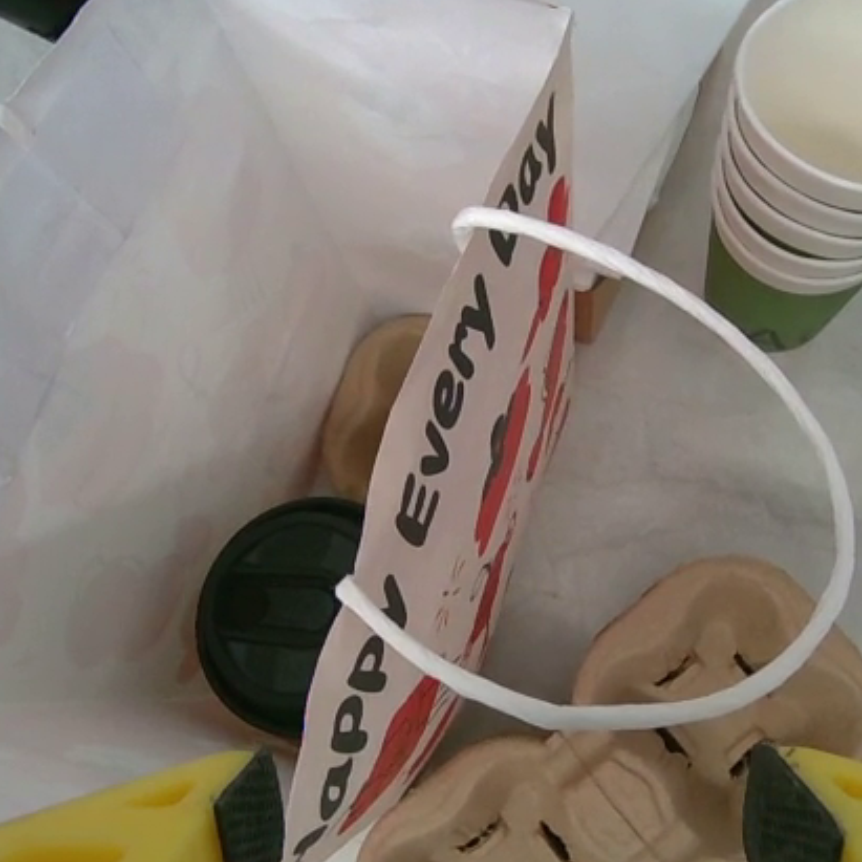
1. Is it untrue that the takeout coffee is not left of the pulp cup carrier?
Yes.
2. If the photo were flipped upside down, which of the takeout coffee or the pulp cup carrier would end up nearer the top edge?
The pulp cup carrier.
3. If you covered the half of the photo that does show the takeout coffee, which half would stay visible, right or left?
Right.
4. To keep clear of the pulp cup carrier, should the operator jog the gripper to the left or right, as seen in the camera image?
Left.
